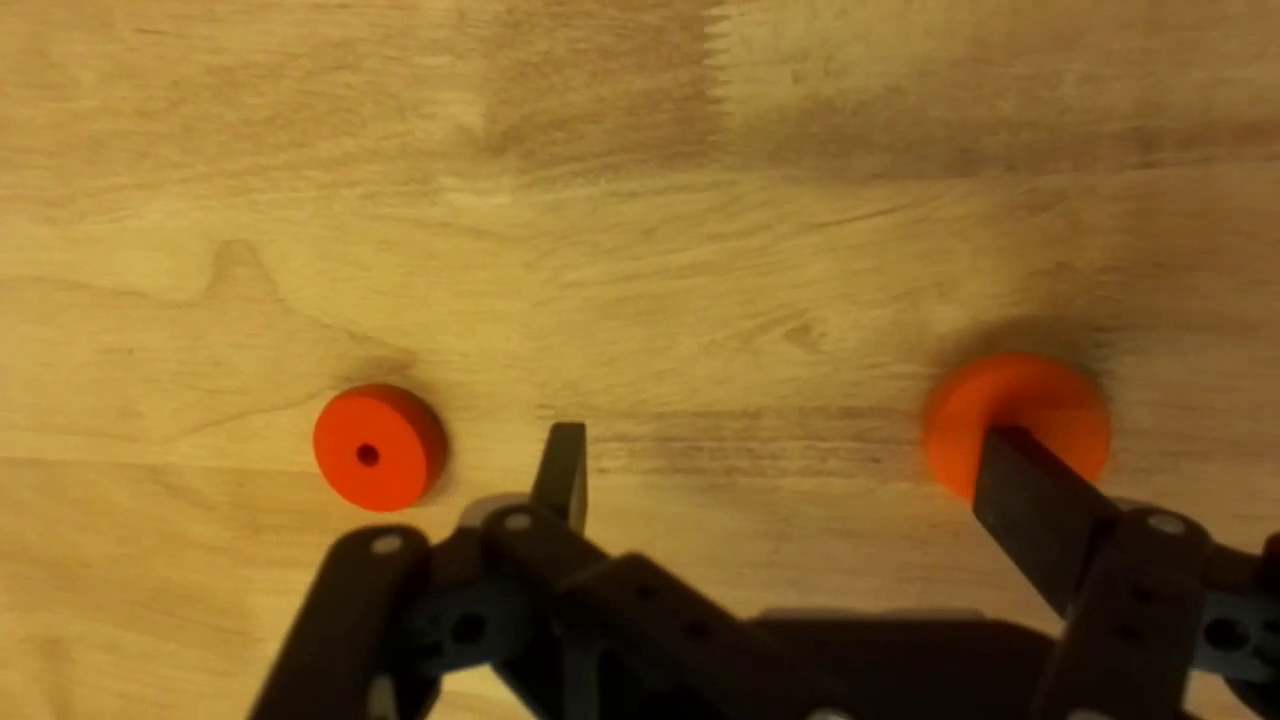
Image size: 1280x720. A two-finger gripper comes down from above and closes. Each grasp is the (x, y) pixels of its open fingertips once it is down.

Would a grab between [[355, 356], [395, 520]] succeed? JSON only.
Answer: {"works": true}

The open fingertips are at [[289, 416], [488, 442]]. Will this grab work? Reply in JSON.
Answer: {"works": true}

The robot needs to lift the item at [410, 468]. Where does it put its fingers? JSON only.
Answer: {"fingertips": [[321, 358], [450, 521]]}

